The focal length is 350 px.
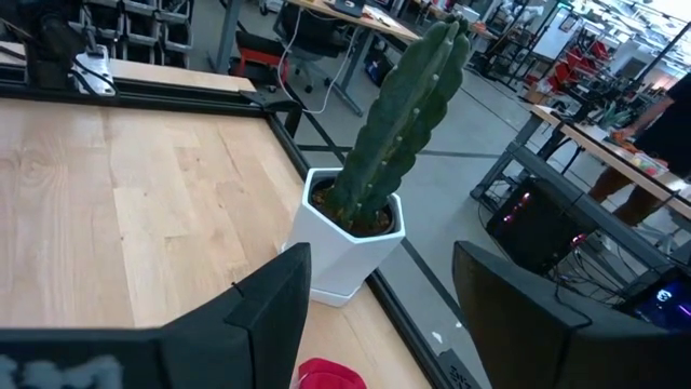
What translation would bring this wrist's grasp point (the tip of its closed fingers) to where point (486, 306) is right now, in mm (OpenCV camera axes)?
(23, 8, -26)

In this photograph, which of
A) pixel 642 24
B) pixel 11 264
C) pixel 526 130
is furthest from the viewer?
pixel 642 24

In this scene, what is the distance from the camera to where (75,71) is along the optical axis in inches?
22.46

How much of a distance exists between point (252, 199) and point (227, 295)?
514 millimetres

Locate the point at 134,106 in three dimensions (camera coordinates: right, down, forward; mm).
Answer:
(-380, -162, 621)

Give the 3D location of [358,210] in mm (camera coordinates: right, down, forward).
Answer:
(14, 15, 406)

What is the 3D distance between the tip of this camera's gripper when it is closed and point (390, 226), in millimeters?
321

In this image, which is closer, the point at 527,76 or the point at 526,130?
the point at 526,130

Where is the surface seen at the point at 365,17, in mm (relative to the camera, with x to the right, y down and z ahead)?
(154, -1485, 2888)

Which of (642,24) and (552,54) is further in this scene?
(552,54)

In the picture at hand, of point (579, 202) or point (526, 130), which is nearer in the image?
point (579, 202)

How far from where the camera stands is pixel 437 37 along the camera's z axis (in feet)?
1.025

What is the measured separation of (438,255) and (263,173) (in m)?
1.704

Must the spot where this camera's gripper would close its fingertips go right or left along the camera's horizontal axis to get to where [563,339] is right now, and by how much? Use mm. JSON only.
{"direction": "right", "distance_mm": 26}

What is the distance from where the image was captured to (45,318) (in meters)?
0.329

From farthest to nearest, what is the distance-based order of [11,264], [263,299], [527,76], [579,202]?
1. [527,76]
2. [579,202]
3. [11,264]
4. [263,299]

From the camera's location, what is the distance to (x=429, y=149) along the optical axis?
10.896ft

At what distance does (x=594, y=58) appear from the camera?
4.099 meters

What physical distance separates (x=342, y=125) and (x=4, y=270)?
9.094 ft

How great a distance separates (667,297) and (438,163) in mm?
1810

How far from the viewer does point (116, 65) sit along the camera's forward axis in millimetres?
689

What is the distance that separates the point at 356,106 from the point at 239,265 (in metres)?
3.067

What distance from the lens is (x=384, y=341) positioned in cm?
45.9

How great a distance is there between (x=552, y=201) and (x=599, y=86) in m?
1.153

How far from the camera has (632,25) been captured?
13.207 ft

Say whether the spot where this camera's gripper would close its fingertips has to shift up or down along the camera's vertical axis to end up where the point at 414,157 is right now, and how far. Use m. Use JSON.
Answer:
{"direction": "up", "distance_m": 0.060}

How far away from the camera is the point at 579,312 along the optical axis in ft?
0.202
